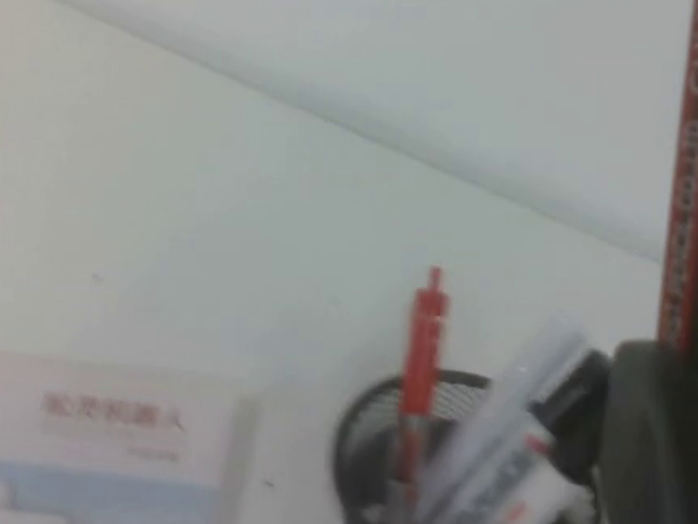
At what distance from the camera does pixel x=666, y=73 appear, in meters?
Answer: 0.533m
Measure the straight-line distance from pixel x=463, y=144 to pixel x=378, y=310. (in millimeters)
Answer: 139mm
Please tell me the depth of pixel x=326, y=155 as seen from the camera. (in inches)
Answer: 25.4in
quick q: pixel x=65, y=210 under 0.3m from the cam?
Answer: no
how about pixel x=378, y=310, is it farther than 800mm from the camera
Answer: no
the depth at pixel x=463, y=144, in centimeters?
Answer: 62.0cm
